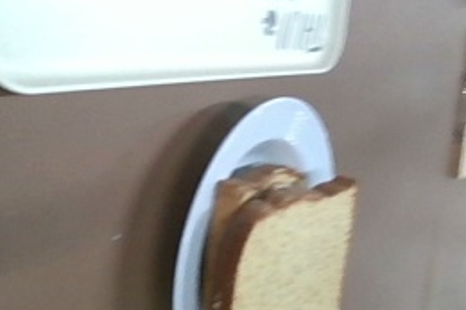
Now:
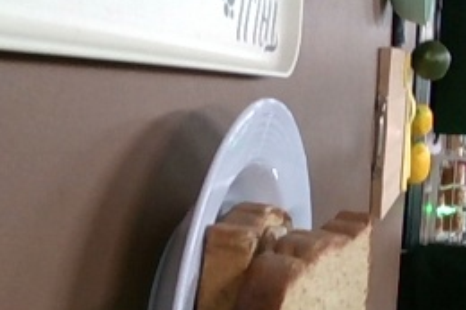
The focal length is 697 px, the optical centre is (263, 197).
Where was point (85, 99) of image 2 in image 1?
[146, 103]
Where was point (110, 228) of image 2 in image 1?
[160, 176]
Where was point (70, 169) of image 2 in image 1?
[134, 143]
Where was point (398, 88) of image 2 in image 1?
out of view
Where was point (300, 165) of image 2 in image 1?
[319, 140]
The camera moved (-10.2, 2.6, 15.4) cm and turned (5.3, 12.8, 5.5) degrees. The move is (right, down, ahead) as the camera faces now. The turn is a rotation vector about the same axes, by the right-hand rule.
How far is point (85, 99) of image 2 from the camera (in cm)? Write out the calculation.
Same point in image 1: (146, 103)
Lens distortion: small
With the camera's turn undone = (146, 103) rotated by (-5.3, -12.8, -5.5) degrees = (-28, 184)
Disparity in x = -28 - 85 = -113 px
Pixels from centre = -28 - 263 = -291 px
Depth = (focal length * move right - pixels from centre * move ahead) / disparity = (697 * (-10.2) - (-291) * 15.4) / (-113) = (-7109.4 - (-4481.4)) / (-113) = -2628 / (-113) = 23.3 cm
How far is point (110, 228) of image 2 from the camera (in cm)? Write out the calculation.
Same point in image 1: (160, 176)
Lens distortion: small
With the camera's turn undone = (160, 176) rotated by (-5.3, -12.8, -5.5) degrees = (-6, 260)
Disparity in x = -6 - 110 = -116 px
Pixels from centre = -6 - 263 = -269 px
Depth = (focal length * move right - pixels from centre * move ahead) / disparity = (697 * (-10.2) - (-269) * 15.4) / (-116) = (-7109.4 - (-4142.6)) / (-116) = -2966.8 / (-116) = 25.6 cm
